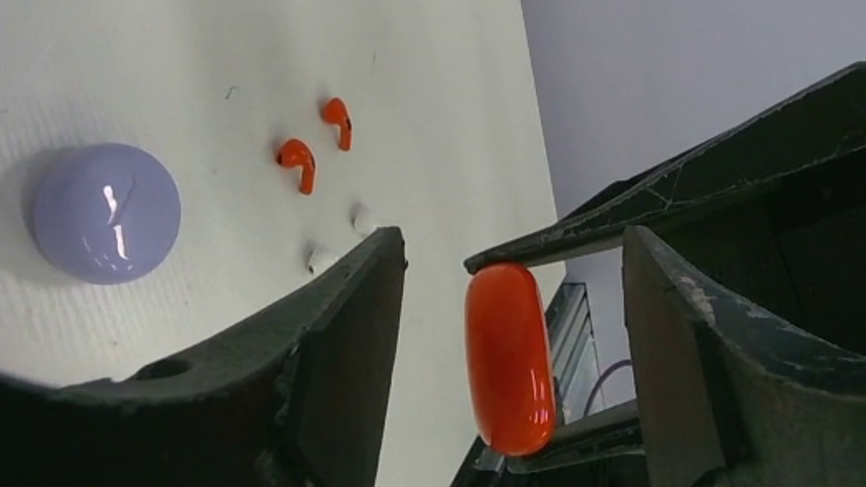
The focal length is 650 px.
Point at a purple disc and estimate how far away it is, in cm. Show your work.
Location: (107, 211)
Edge pixels: (106, 144), (106, 284)
Apparent size = 284 − 144 = 140 px
Real size ≈ 4.7 cm
Depth = focal length × real size ÷ apparent size = 650 × 4.7 ÷ 140 = 21.8 cm
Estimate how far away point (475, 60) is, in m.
0.606
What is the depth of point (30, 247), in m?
0.207
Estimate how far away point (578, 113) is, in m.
0.838
